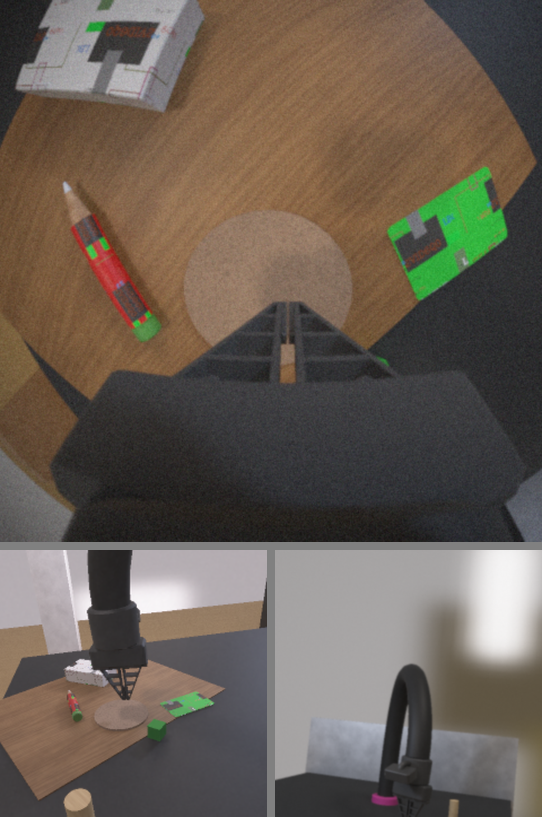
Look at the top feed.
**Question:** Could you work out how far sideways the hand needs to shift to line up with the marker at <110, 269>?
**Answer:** Probably 9.8 cm left.

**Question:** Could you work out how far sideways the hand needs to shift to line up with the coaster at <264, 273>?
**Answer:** Probably 1.3 cm left.

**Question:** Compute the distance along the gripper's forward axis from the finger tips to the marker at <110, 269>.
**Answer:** 0.8 cm or so.

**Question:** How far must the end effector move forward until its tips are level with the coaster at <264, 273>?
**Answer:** About 2.4 cm, forward only.

